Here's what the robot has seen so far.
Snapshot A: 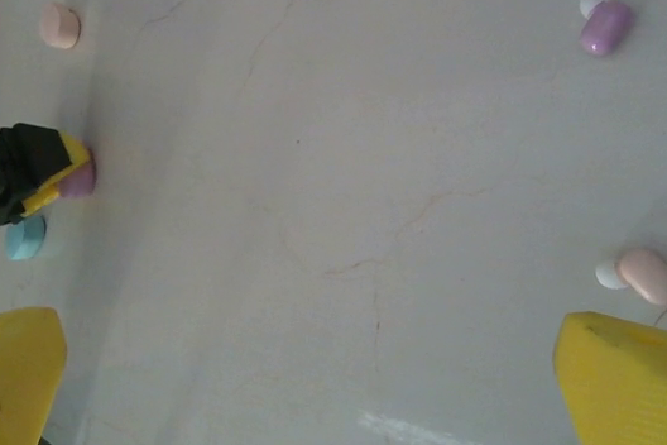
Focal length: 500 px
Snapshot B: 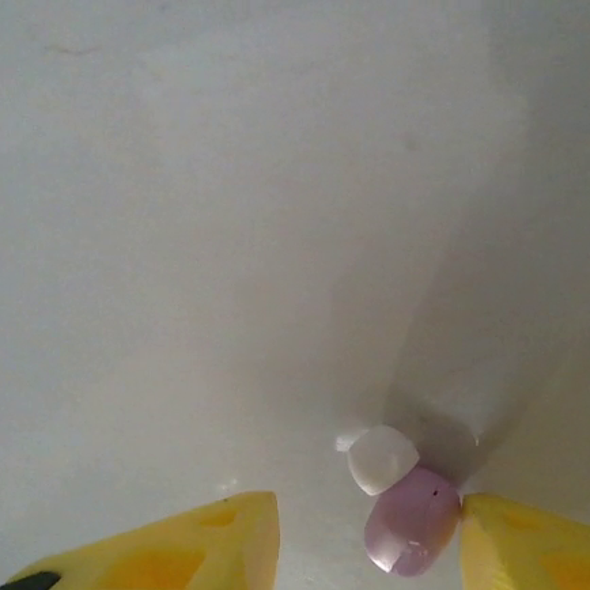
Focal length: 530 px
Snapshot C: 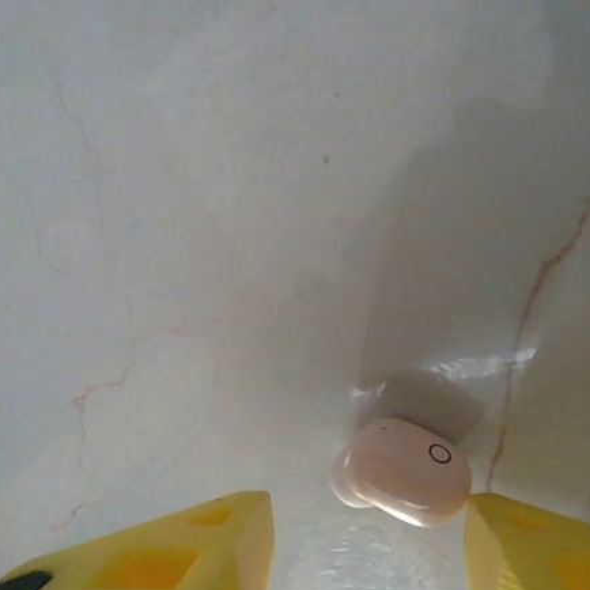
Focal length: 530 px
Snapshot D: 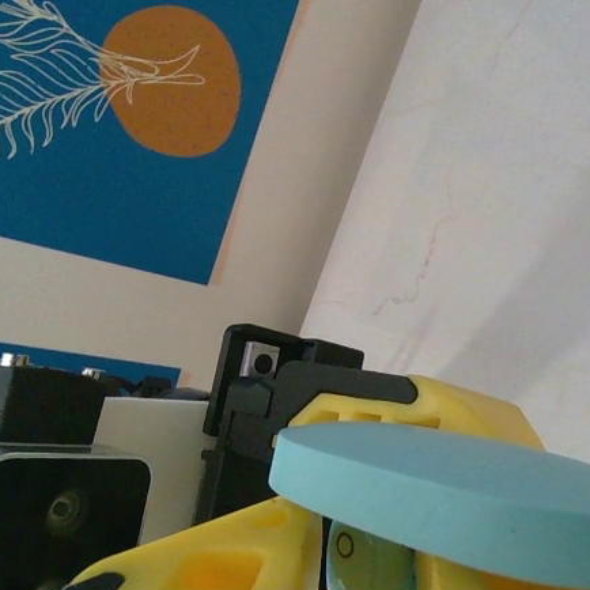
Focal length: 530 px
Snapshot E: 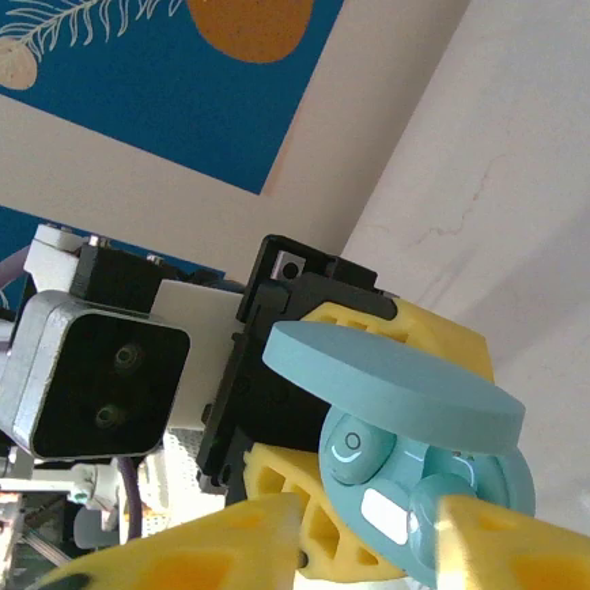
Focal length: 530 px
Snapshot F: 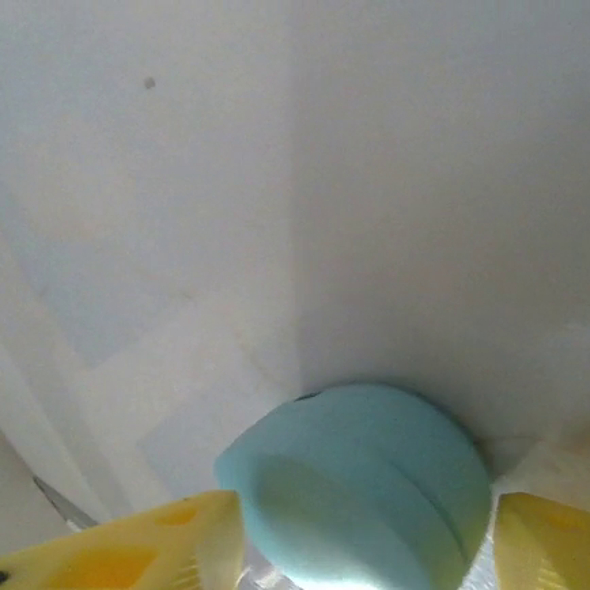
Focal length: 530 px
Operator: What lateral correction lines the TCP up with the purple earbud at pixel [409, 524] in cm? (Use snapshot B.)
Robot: 0.7 centimeters to the right
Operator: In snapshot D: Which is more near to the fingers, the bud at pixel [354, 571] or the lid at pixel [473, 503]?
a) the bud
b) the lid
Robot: a
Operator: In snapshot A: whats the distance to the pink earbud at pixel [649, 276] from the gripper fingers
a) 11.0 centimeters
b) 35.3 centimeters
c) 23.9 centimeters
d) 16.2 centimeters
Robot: d
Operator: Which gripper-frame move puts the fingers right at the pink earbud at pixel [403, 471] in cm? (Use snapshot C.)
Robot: 0.6 centimeters to the right, then 1.0 centimeters up, then 0.1 centimeters forward
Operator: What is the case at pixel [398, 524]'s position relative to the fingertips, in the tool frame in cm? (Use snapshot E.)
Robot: 0.7 centimeters to the right, then 1.8 centimeters down, then 1.6 centimeters forward
